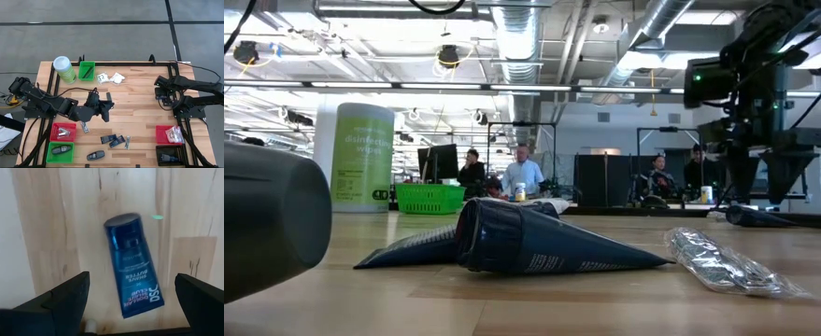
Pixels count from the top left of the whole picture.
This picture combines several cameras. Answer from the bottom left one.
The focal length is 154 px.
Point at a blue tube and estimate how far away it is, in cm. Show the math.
Pixel: (133, 271)
Edge pixels: (113, 269), (151, 258)
Apparent size = √((151 - 113)² + (269 - 258)²) = 40 px
Physical size ≈ 3.4 cm
Depth = focal length × physical size / apparent size = 154 × 3.4 / 40 = 13.1 cm
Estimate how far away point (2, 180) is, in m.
0.114
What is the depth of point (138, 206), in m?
0.130
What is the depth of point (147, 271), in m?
0.131
